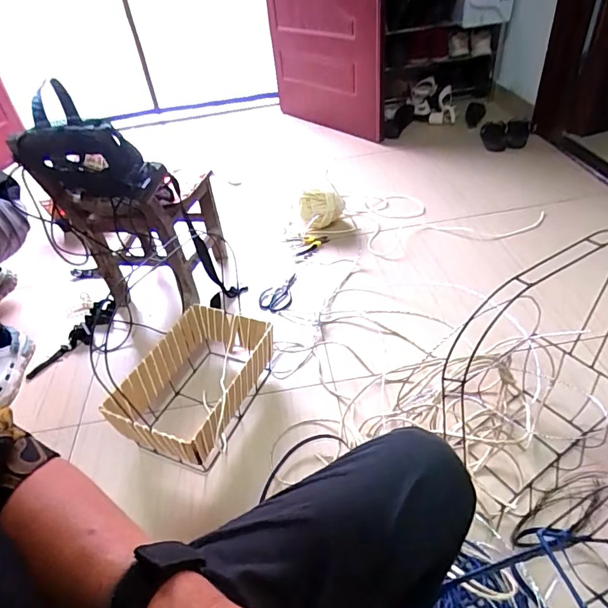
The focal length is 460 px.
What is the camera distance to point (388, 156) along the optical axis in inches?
78.62

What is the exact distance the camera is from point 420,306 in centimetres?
125.9

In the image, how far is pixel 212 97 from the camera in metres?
2.636

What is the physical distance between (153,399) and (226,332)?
23.2 centimetres

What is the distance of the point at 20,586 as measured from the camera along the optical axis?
20.0 cm

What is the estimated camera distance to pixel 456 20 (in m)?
2.117

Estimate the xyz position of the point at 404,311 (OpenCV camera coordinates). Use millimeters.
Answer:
(274, 21, 1258)

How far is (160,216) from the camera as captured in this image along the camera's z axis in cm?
112.7

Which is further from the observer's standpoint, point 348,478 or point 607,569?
point 607,569

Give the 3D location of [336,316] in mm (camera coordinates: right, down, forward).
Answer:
(88, 34, 1243)

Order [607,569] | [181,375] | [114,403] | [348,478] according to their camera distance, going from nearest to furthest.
[348,478] < [607,569] < [114,403] < [181,375]

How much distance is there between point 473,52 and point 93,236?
1.938 meters

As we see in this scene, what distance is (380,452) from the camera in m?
0.437

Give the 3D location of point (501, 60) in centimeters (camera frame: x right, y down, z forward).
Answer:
(96.9, -119.5, 224.5)

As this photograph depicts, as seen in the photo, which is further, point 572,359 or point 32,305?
point 32,305

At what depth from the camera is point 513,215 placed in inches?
60.14

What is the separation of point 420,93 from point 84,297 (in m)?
1.705

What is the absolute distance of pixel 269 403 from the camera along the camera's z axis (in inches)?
42.09

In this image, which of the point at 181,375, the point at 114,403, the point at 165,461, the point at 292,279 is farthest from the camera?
the point at 292,279

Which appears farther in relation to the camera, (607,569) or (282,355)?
(282,355)

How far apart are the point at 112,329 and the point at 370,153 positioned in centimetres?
130.0

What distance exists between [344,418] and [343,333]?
0.978 ft

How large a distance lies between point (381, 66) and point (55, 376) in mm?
1955
